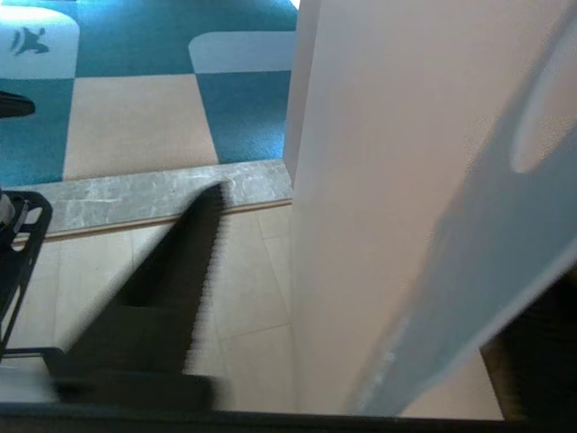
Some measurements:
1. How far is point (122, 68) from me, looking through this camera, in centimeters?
193.8 centimeters
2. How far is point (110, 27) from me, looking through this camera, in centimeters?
220.9 centimeters
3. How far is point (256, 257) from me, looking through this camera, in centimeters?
124.3 centimeters
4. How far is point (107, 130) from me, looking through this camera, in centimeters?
160.3 centimeters
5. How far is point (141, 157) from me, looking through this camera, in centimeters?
151.1 centimeters
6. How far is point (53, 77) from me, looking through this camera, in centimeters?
182.8 centimeters
